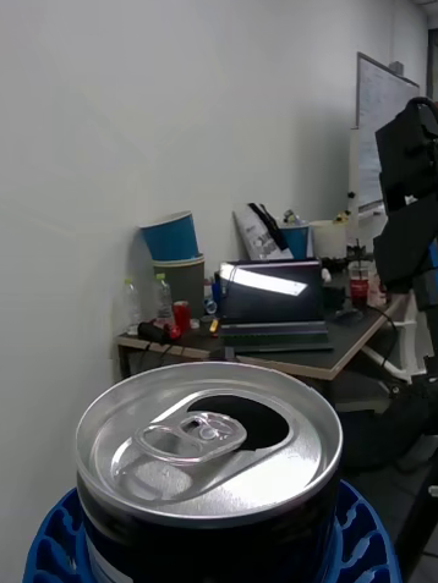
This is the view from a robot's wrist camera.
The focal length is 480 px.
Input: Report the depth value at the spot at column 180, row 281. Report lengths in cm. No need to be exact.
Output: around 173 centimeters
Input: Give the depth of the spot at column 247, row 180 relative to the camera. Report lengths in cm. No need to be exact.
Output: around 239 centimeters
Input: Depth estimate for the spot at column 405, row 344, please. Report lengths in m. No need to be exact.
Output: around 1.94 meters
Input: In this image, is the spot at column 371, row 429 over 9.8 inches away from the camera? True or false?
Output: true
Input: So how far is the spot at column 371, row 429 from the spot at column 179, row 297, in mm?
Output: around 1408 millimeters
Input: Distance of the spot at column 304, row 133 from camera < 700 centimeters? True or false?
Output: true
